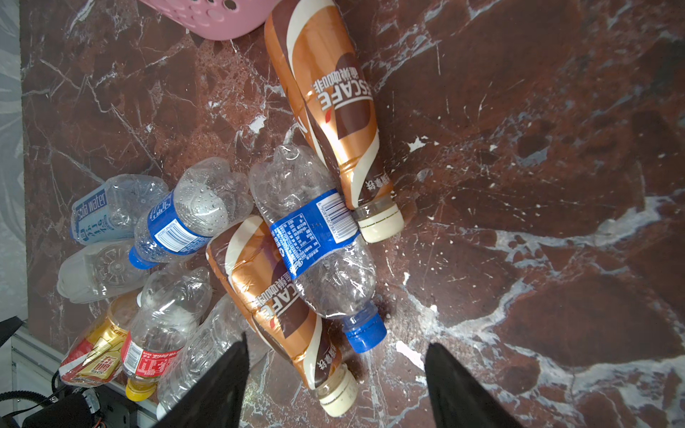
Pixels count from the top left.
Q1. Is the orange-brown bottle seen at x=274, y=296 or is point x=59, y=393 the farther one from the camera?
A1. point x=59, y=393

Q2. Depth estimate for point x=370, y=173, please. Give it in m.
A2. about 0.167m

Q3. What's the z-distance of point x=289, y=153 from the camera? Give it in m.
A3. about 0.183m

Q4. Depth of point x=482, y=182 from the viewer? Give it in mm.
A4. about 173mm

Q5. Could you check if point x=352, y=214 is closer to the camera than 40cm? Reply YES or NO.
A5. YES

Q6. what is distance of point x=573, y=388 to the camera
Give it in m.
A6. about 0.157m

